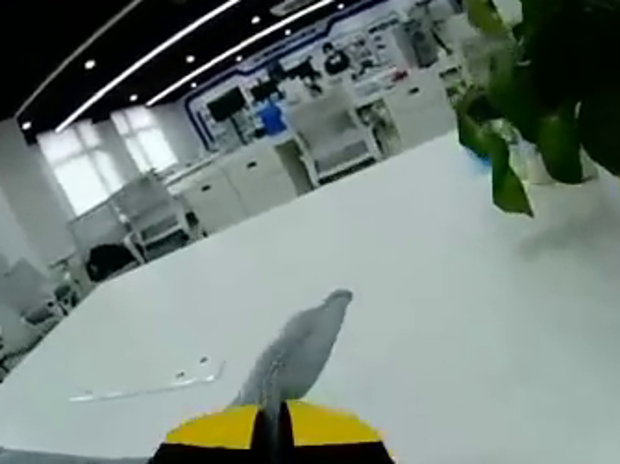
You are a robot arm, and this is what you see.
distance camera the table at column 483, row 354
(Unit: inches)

about 10.9 in

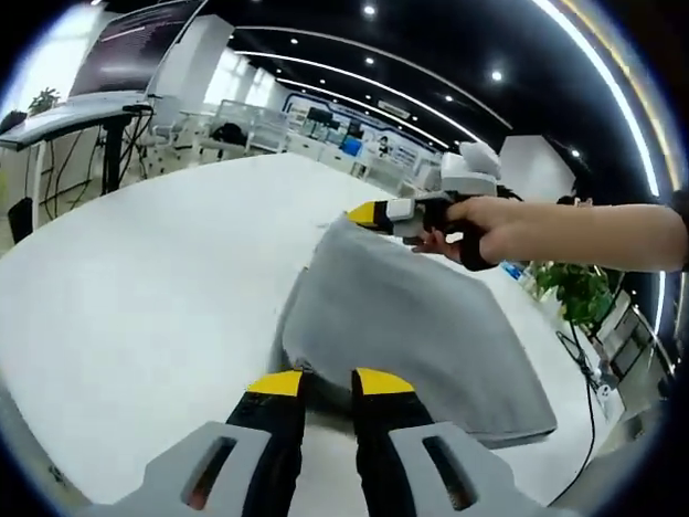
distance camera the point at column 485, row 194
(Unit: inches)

about 8.2 in

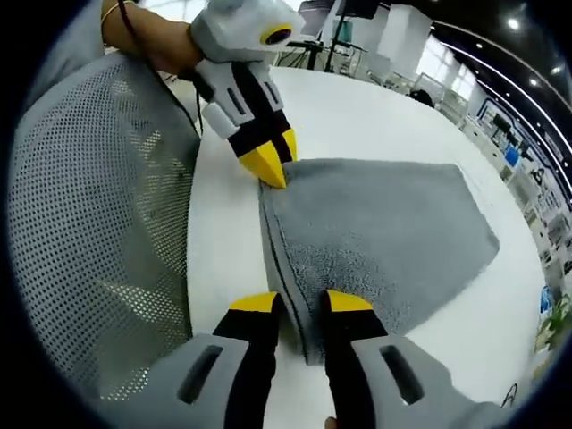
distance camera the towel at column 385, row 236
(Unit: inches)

about 6.1 in

